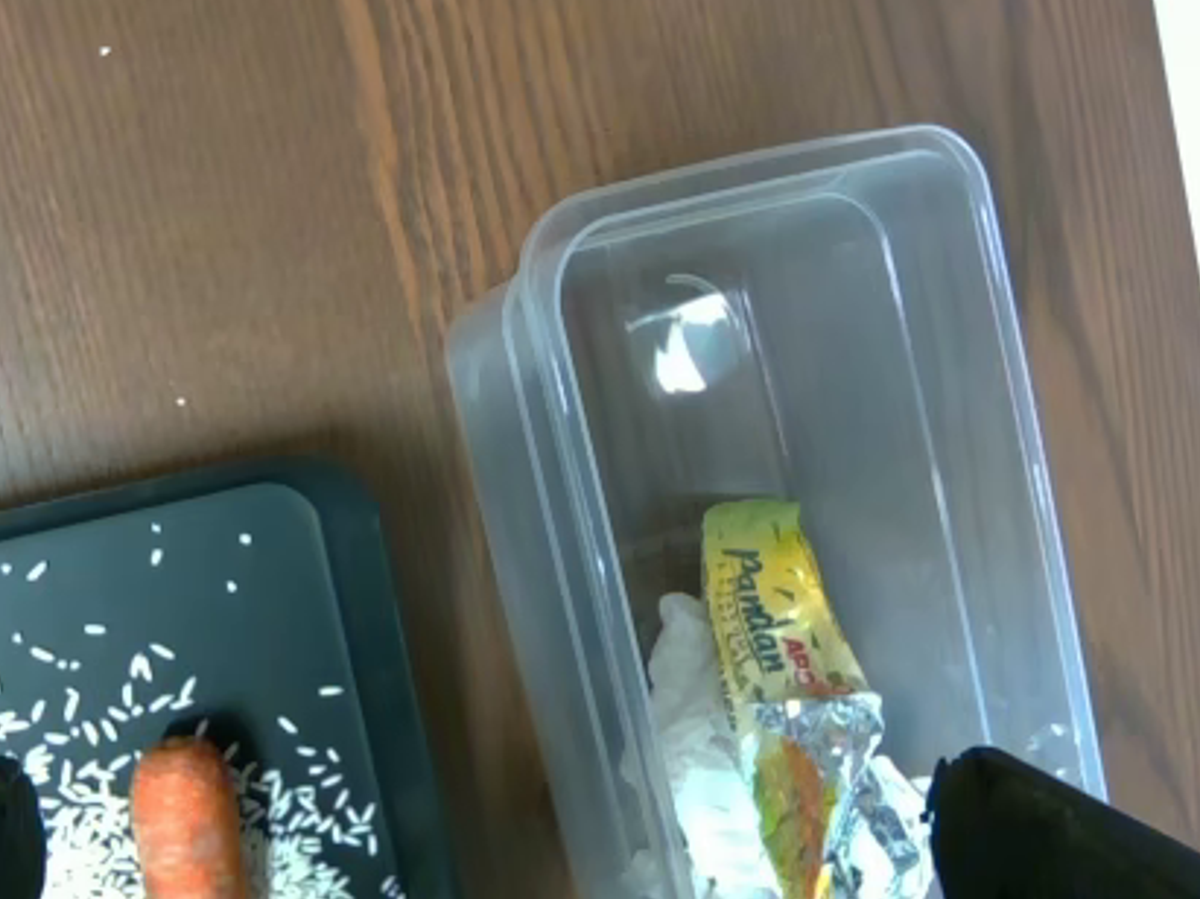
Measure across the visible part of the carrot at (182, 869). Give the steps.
Physical size ≈ 2.6 cm
Edges: (143, 875), (244, 861)
Size in pixels = sqrt((244 - 143)^2 + (875 - 861)^2) = 102 px
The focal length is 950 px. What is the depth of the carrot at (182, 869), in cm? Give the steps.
Distance = focal length * physical size / size in pixels = 950 * 2.6 / 102 = 24.2 cm
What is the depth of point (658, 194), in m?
0.215
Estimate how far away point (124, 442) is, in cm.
27.1
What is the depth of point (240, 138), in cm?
28.0
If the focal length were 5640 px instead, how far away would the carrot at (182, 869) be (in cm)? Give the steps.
Distance = focal length * physical size / size in pixels = 5640 * 2.6 / 102 = 143.8 cm
